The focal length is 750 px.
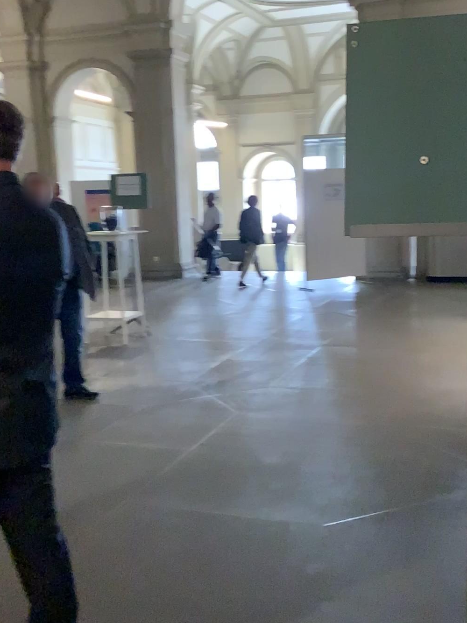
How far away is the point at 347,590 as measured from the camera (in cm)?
284

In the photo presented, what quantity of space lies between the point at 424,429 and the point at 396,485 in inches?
35.9

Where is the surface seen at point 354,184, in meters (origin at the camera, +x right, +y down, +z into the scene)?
(0.23, -0.24, 1.40)

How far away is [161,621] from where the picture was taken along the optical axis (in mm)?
2677

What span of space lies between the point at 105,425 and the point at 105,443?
1.12ft

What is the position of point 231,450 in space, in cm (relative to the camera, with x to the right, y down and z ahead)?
(-1, 83, 445)

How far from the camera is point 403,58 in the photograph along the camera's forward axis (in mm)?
1381

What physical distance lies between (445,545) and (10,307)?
218cm

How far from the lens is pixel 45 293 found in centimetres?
195

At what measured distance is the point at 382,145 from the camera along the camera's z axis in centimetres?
140

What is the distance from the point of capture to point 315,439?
4.57 m

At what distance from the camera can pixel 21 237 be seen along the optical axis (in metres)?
1.90

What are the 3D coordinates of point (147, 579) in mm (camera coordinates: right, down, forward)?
(-338, 1057, 2963)

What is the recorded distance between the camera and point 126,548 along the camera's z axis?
3.23m

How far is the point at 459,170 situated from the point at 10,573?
2468 millimetres

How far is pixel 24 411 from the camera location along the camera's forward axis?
6.46ft
